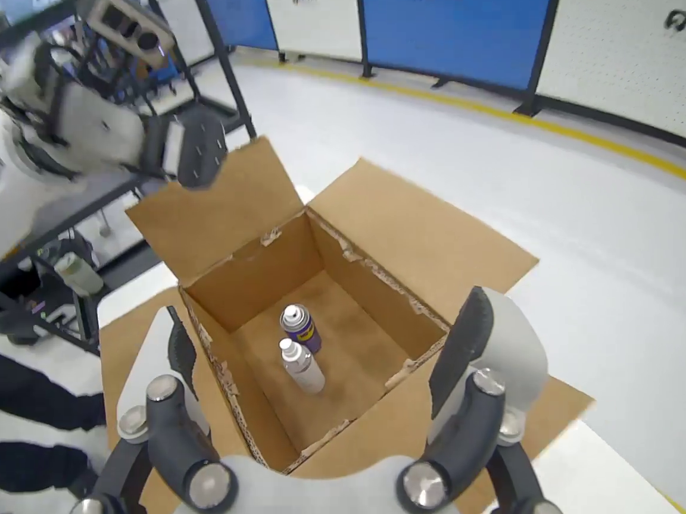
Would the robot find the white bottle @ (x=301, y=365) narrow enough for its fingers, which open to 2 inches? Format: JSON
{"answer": true}
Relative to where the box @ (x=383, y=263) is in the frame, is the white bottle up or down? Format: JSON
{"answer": "down"}
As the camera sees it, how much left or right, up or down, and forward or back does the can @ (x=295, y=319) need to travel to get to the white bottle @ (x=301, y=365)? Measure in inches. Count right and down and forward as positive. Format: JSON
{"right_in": 0.5, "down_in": 2.0, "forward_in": -1.5}
